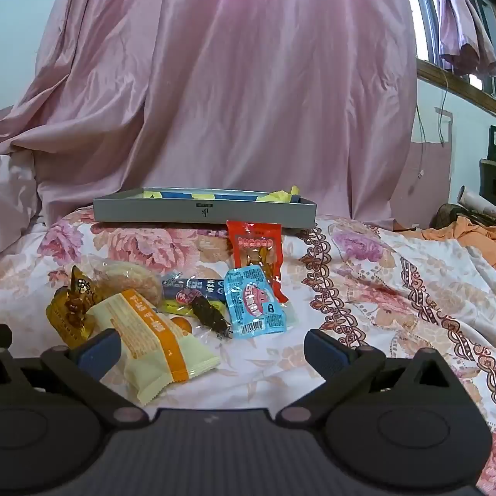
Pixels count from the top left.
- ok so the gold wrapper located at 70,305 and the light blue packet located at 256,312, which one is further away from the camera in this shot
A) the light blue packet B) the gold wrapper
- A
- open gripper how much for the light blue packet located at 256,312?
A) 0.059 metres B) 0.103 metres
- A
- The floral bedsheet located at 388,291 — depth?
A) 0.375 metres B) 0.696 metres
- A
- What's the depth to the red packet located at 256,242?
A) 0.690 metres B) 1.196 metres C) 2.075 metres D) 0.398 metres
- D
